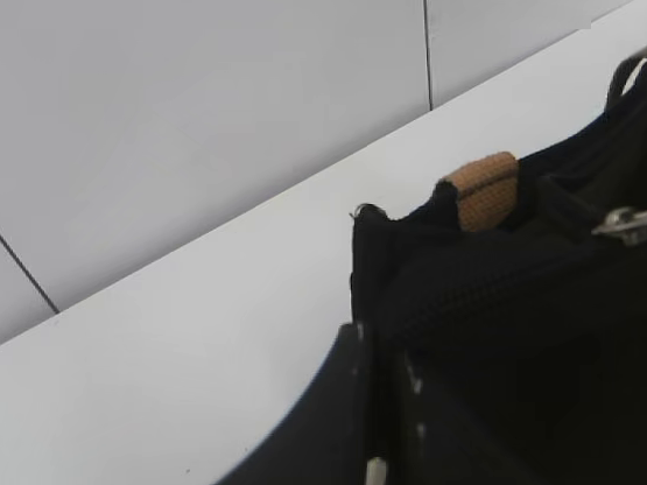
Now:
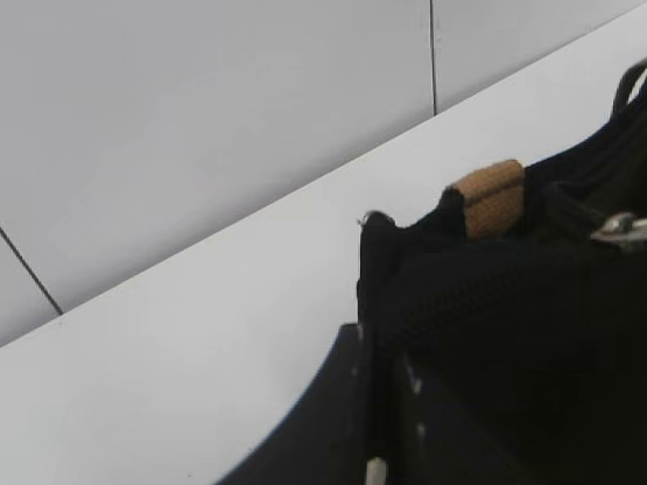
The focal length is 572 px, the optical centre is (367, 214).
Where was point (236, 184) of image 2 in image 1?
[232, 181]
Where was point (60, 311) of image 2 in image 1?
[56, 310]
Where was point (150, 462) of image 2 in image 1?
[148, 458]
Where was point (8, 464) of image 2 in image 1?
[5, 462]
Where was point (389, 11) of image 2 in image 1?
[384, 5]
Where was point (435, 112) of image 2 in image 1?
[431, 107]
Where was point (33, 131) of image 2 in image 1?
[27, 128]
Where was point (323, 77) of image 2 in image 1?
[318, 72]
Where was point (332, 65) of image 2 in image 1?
[328, 61]
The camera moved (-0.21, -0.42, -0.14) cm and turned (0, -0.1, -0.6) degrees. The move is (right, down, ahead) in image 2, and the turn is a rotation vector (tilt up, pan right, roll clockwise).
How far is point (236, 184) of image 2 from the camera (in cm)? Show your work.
Match in image 1: (232, 181)
Lens distortion: small
Without the rotation = (232, 181) rotated by (0, 0.1, 0.6) degrees = (233, 180)
Shift in y = 180 - 184 = -4 px, too small to triangulate
Estimated depth ≈ 50.0 cm
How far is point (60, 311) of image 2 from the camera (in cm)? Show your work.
Match in image 1: (56, 310)
Lens distortion: small
Without the rotation = (56, 310) rotated by (0, 0.1, 0.6) degrees = (56, 307)
Shift in x = 56 - 60 = -4 px, too small to triangulate
Estimated depth ≈ 46.1 cm
